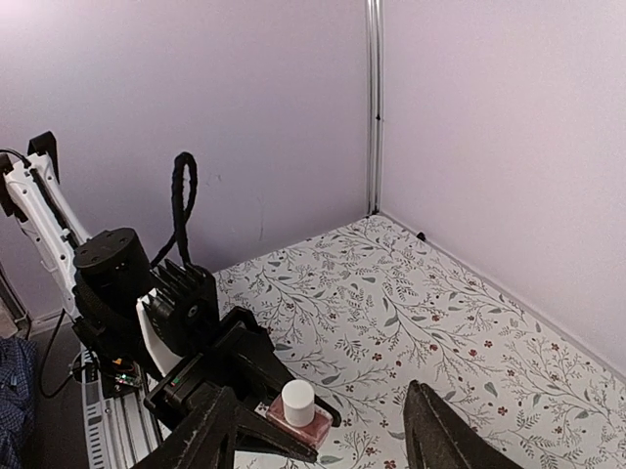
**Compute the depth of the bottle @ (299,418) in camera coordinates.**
14.8 centimeters

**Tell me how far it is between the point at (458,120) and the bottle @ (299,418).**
68.3 centimeters

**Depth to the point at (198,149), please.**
68.2 centimeters

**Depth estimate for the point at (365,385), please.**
49.5 centimeters

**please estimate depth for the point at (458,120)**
65.0 centimeters

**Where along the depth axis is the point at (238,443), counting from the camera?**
18.5 centimeters

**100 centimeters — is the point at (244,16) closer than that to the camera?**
yes

